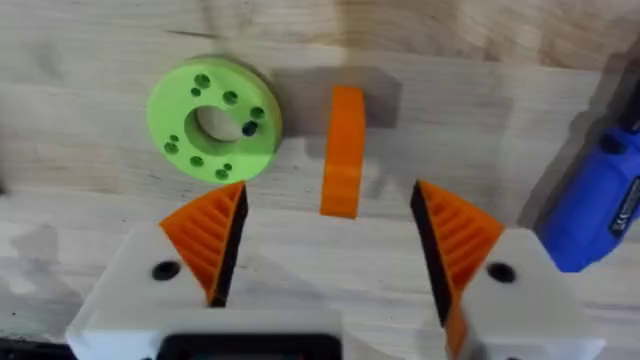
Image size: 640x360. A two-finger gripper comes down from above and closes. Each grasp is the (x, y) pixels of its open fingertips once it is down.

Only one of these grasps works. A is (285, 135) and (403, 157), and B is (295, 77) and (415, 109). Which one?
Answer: A

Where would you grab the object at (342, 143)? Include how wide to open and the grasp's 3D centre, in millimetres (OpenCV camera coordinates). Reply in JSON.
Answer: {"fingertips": [[305, 151], [380, 159]], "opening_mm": 42, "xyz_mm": [10, -11, 206]}

